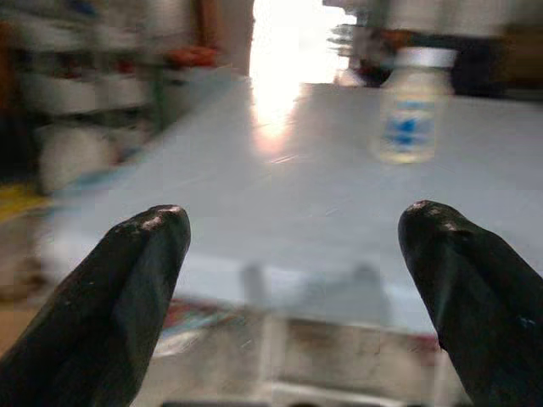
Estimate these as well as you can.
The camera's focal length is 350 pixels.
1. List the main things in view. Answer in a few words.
bottle, table, gripper fingers, shelves
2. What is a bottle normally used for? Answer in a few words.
holding liquids
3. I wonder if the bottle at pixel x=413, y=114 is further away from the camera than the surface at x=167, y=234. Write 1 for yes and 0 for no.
1
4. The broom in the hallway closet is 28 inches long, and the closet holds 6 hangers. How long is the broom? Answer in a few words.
28 inches
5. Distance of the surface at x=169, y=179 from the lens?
Estimated at 34.6cm.
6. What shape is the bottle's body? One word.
cylindrical
